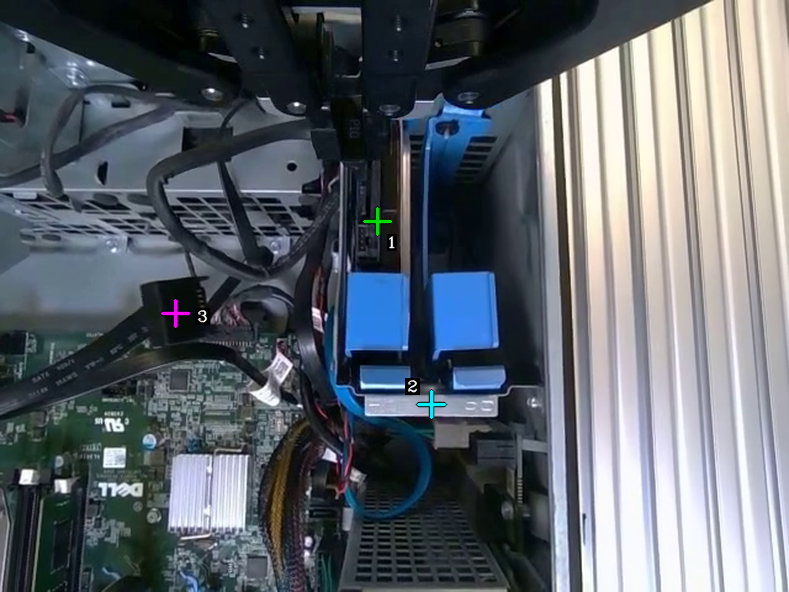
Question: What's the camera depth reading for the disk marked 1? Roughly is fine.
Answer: Around 17 cm.

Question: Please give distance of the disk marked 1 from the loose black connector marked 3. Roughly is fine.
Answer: Around 9 cm.

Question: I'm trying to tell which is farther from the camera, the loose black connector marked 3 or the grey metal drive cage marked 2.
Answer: The grey metal drive cage.

